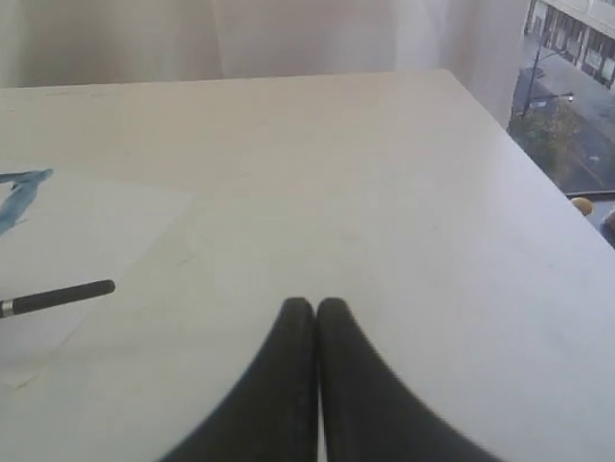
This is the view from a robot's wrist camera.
Query: What is the depth value of the spot at pixel (x=540, y=426)? (Unit: mm) Just the number.
Result: 297
Query: Which is the more distant of the spot at pixel (x=17, y=90) and the spot at pixel (x=518, y=432)?
Result: spot at pixel (x=17, y=90)
Query: What depth would a depth sensor at the camera report for the spot at pixel (x=239, y=96)? (Unit: mm) Just the number.
Result: 671
Query: depth of the spot at pixel (x=609, y=165)
(Unit: mm) Just the number.
Result: 1993
Query: Determine whether the spot at pixel (x=110, y=189) is positioned farther from the camera than the spot at pixel (x=453, y=369).
Result: Yes.
Query: From the spot at pixel (x=518, y=432), how far is the spot at pixel (x=453, y=369)? (Unit: mm) Just the number.
Result: 47
